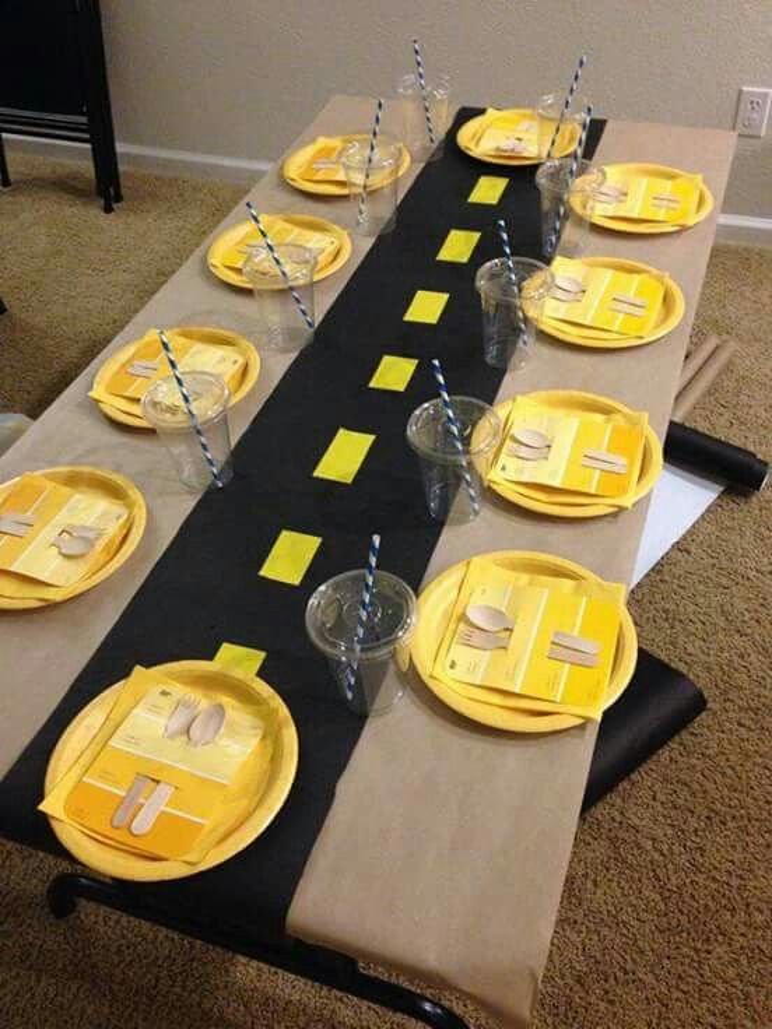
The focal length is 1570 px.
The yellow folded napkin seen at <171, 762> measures 0.18 m across.
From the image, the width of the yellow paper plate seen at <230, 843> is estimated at 0.23 m.
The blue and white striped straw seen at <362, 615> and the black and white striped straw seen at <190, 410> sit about 0.31 m from each other.
